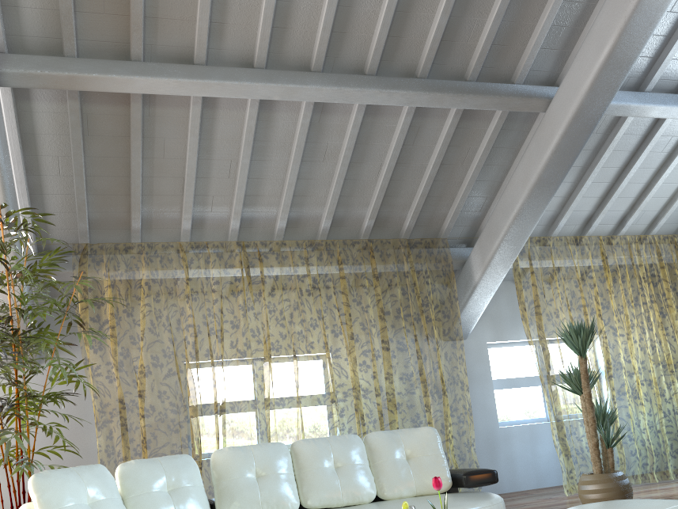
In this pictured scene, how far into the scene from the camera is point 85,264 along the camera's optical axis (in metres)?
17.7

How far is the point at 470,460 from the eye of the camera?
1178 cm

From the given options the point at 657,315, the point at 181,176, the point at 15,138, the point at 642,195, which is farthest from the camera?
the point at 657,315

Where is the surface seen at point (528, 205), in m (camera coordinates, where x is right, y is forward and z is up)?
(1.66, 6.15, 0.43)

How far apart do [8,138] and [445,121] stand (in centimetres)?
342

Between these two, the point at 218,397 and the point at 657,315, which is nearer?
the point at 218,397

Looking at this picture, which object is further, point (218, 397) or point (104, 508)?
point (218, 397)

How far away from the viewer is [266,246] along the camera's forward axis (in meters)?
12.3

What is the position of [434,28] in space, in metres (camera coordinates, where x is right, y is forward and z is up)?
(0.70, 5.18, 1.65)

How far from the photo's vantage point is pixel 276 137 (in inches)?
224

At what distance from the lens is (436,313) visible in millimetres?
11898

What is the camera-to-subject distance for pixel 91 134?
17.4ft

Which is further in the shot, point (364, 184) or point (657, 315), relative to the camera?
point (657, 315)

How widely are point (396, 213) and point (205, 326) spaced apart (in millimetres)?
6211

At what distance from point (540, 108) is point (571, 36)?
591mm

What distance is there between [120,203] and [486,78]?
3.19m

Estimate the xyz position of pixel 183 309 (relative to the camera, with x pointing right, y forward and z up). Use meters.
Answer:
(-2.69, 12.07, -0.96)

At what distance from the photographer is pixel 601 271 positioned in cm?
1391

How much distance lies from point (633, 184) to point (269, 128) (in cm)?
391

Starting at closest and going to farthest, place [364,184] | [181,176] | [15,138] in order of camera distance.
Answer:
[15,138], [181,176], [364,184]

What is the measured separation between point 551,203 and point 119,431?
7.83m

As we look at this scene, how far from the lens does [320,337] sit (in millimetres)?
12006

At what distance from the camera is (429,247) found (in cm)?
1274
